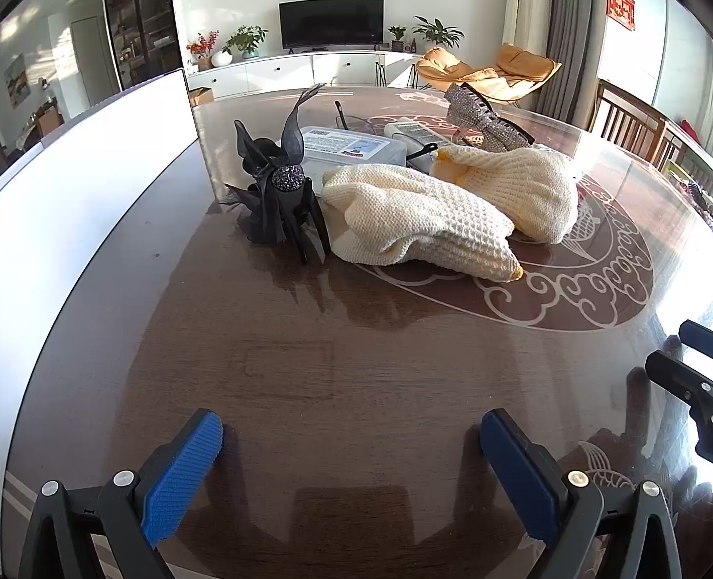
Tell me the distance between the camera and the sparkly silver clip @ (486, 119). (in centimetres) No need to be exact. Tell me briefly. Roughly 21 centimetres.
Let me know the depth of the black hair clip @ (281, 197). (in centimetres) No need to be exact. Answer in a sentence. It's about 14 centimetres away.
What's the depth of point (106, 376) in this frame, in centimetres? No need to be exact. Tell me briefly. Estimated at 12 centimetres.
depth of point (508, 356)
(in centimetres) No need to be exact. Tell me briefly. 13 centimetres.
For this image, determine the depth of point (493, 462). (in centimetres) No need to be exact. Answer in a sentence. Its depth is about 9 centimetres.
Is point (350, 511) more in the foreground than point (551, 414)? Yes
How far away does point (446, 319) sit from the point where this was shot, in centimetres? No need to be exact. Answer in a sentence. I'd estimate 14 centimetres.
Compute the depth of point (110, 372) in camera coordinates. (in centimetres) No need to be exact. Tell me briefly. Roughly 12 centimetres.
